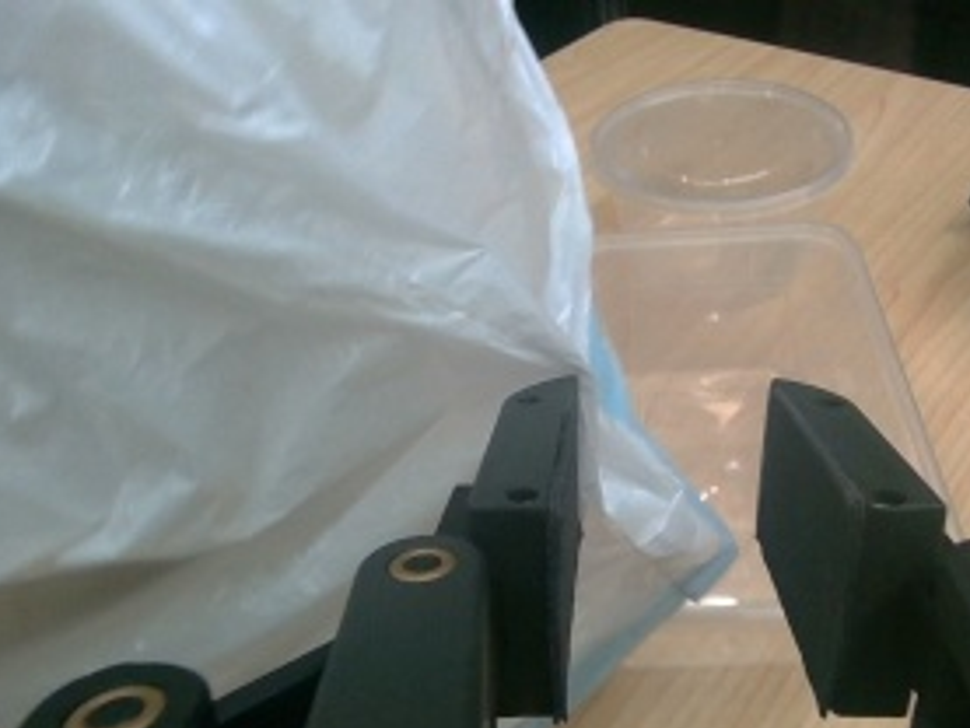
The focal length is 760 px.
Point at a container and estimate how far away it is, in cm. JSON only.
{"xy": [719, 152], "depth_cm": 39.4}
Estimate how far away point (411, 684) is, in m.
0.06
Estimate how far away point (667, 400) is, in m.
0.33
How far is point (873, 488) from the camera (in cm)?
7.8
